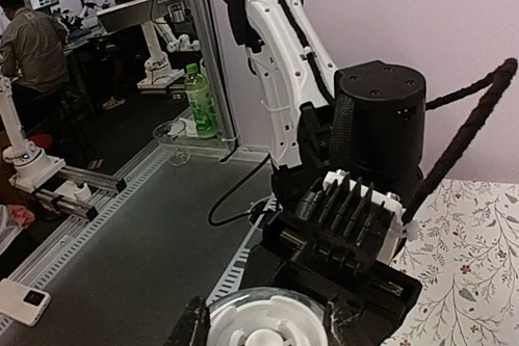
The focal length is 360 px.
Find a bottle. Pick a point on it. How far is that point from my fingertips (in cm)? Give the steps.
Where the fingertips would meet: at (266, 311), depth ≈ 9.3 cm
Bottle: at (197, 89), depth ≈ 90.8 cm
Ahead = object depth − fingertip depth = 90.8 − 9.3 = 81.5 cm
Right of the fingertips ≈ -17.0 cm
Down from the fingertips ≈ -15.6 cm
Total distance = √(ahead² + right² + down²) = √(81.5² + (-17.0)² + (-15.6)²) = 84.7 cm
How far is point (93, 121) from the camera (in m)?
3.254
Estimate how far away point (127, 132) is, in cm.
289.2
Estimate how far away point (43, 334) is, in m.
0.469
